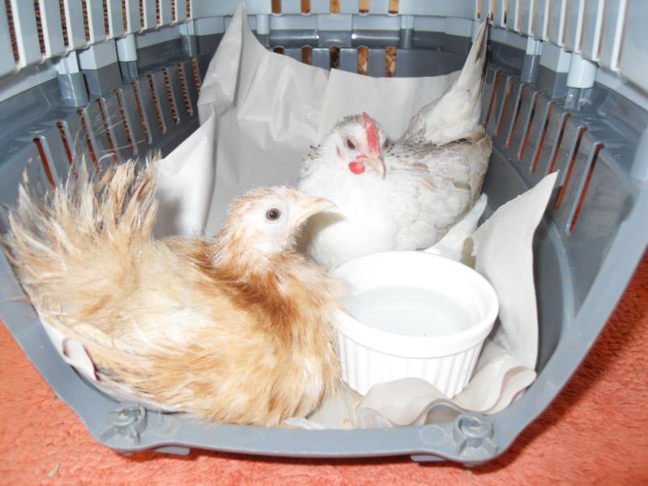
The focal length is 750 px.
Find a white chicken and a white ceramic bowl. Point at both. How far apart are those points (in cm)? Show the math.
White chicken: pixel (400, 175), depth ≈ 49.4 cm
White ceramic bowl: pixel (412, 319), depth ≈ 42.1 cm
Gap in the image plane ≈ 8.8 cm
Depth gap = 49.4 - 42.1 = 7.3 cm
Straight-line distance = √(gap in the image plane² + depth gap²) = √(8.8² + 7.3²) = 11.4 cm
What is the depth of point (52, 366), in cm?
32.9
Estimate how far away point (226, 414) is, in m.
0.344
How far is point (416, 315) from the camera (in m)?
0.424
